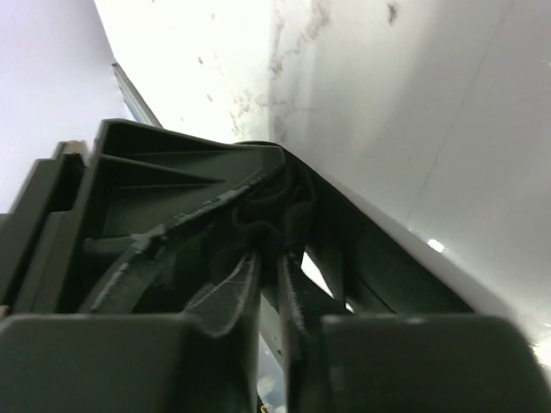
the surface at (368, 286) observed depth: 14.0 cm.
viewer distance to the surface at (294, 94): 14.2 cm.
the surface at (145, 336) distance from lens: 3.3 cm.
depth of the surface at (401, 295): 12.5 cm.
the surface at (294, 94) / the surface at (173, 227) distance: 7.5 cm.
